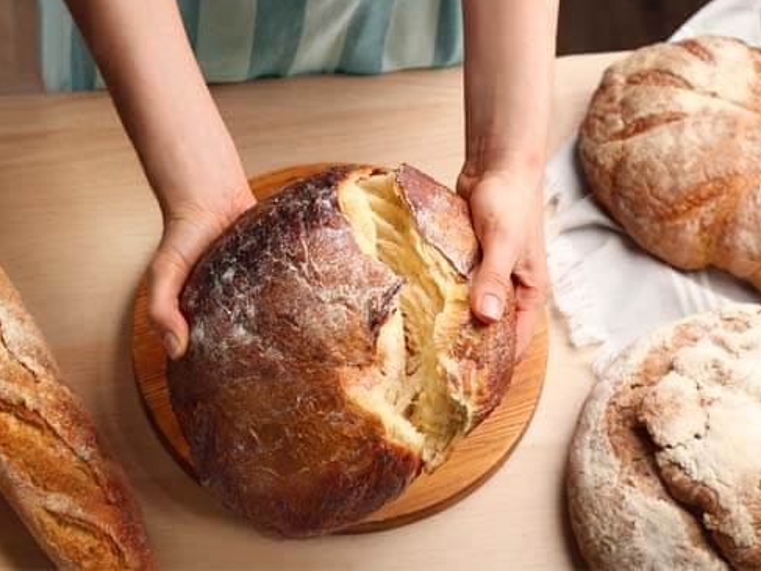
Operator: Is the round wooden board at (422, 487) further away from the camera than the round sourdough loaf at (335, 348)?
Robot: yep
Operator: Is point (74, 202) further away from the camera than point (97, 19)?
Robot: yep
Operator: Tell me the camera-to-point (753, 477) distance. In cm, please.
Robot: Depth: 118 centimeters.
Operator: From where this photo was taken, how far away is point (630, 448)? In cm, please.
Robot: Close to 122 centimeters.
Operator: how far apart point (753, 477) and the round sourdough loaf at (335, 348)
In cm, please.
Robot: About 33 centimeters.
